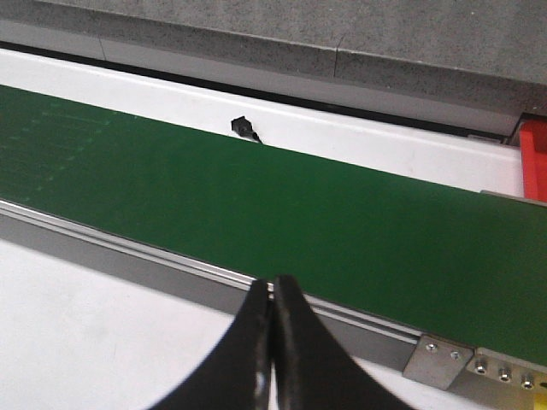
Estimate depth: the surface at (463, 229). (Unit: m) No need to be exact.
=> 0.34 m.
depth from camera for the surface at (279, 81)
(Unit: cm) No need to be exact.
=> 58 cm.
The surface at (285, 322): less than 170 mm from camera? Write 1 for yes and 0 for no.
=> 1
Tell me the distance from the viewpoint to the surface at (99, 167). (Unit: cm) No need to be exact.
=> 40 cm.
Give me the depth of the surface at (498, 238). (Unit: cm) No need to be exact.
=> 34 cm.
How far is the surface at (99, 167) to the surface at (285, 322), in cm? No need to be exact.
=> 35 cm.
